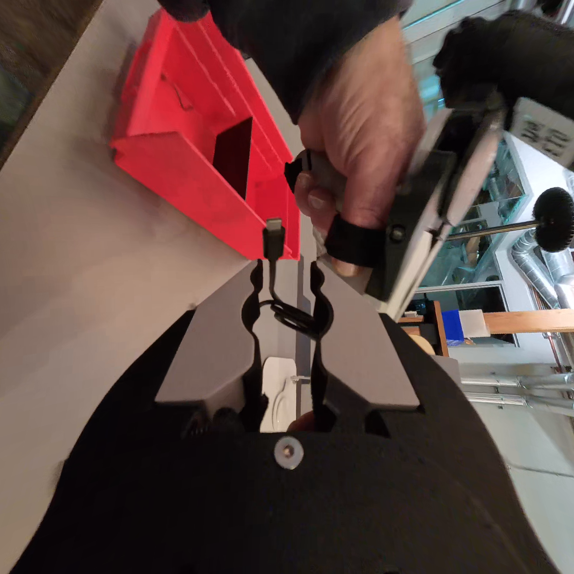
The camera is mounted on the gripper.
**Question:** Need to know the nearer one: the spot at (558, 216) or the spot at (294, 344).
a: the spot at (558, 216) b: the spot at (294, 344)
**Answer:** b

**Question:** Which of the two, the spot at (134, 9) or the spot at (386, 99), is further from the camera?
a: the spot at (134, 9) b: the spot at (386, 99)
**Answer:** a

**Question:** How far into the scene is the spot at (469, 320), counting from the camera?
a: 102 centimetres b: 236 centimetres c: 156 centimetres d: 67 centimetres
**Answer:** c

